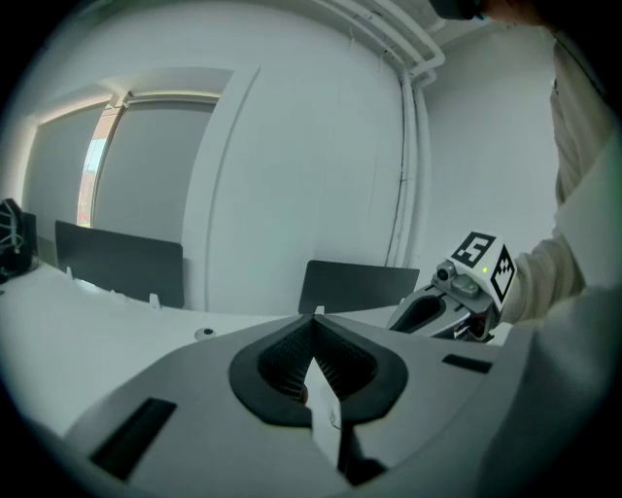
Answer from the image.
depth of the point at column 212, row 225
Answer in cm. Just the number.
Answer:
48.3
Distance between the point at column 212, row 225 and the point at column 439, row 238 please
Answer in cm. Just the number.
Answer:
132.5
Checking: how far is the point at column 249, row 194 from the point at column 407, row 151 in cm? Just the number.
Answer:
102.1
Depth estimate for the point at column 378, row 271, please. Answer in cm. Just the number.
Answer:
68.3
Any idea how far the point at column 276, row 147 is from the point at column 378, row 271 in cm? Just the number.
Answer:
73.0
